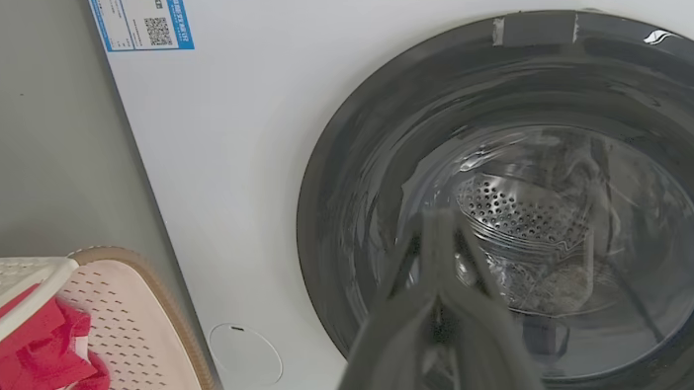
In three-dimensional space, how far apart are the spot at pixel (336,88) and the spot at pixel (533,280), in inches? 12.1 in
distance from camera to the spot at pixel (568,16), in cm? 34.9 cm
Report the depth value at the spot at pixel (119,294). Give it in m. 0.502 m
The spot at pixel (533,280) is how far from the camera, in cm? 53.1 cm
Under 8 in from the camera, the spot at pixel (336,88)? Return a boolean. false
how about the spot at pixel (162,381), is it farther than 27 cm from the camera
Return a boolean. true
